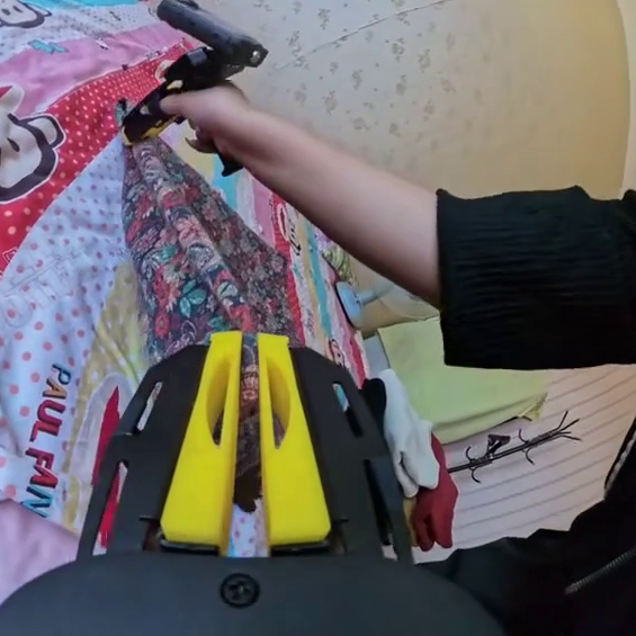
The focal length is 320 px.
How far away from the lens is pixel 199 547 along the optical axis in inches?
2.09

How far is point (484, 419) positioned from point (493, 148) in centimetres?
157.5

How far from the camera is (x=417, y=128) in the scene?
1297mm

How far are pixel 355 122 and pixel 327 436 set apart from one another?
1.46 m

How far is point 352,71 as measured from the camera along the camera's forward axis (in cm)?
106.9

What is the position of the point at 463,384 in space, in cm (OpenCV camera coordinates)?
(97.2, 41.6, 199.3)

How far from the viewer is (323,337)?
3.215 feet

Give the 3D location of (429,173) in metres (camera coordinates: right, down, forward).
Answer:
(0.579, -0.715, 1.490)

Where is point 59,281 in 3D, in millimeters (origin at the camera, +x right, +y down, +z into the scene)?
(-230, -38, 222)

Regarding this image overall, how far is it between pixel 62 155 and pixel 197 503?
1.330 ft

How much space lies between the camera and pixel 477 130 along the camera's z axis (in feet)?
4.31

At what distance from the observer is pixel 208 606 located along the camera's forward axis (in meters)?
0.04

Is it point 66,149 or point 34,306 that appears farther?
point 66,149

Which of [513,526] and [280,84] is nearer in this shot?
[280,84]

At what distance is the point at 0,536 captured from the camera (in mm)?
102

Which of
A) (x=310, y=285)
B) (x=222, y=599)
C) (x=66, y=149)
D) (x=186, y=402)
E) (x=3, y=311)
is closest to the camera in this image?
(x=222, y=599)

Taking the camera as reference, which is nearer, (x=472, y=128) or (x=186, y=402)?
(x=186, y=402)

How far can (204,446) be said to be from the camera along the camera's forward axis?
0.07 metres

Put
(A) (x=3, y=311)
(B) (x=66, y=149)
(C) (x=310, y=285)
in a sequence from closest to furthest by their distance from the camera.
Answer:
(A) (x=3, y=311)
(B) (x=66, y=149)
(C) (x=310, y=285)

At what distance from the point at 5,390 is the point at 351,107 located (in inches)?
57.04

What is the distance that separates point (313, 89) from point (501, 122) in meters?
0.93

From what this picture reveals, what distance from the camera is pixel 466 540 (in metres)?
1.63
